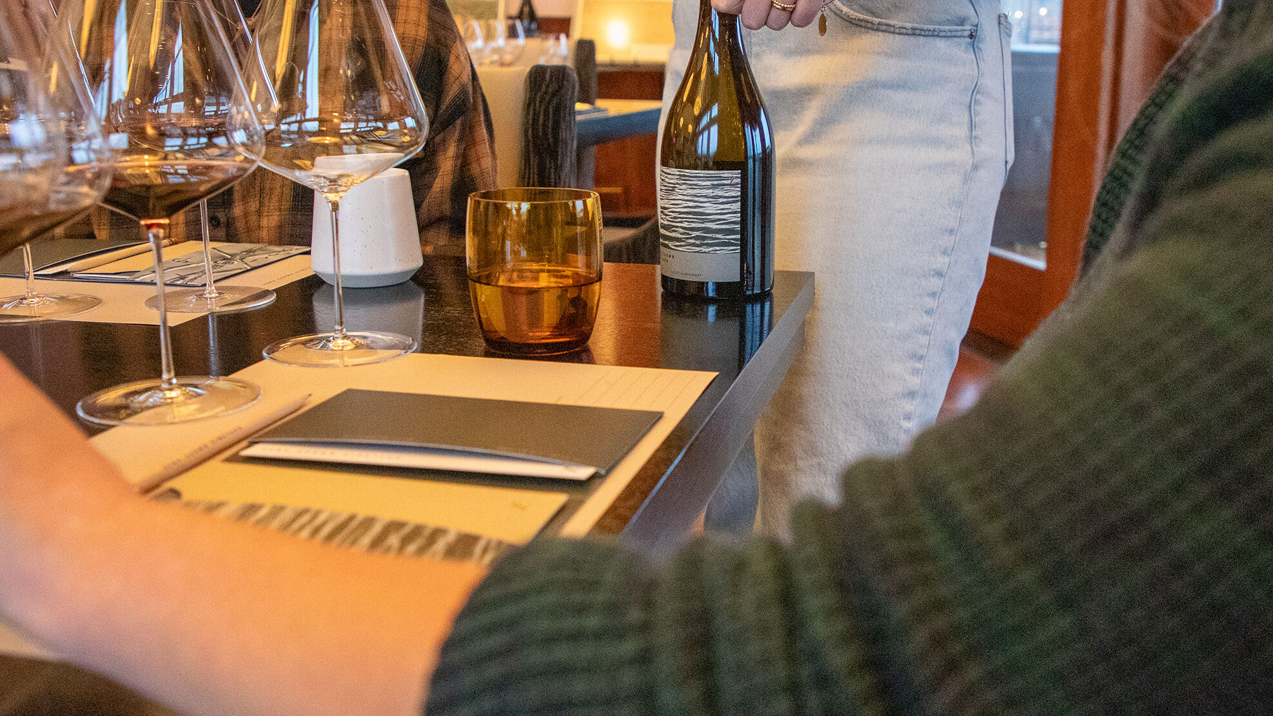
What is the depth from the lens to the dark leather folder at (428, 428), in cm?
68.9
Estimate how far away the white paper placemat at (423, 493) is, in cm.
67.8
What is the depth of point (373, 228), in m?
1.131
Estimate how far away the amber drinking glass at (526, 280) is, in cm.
89.6
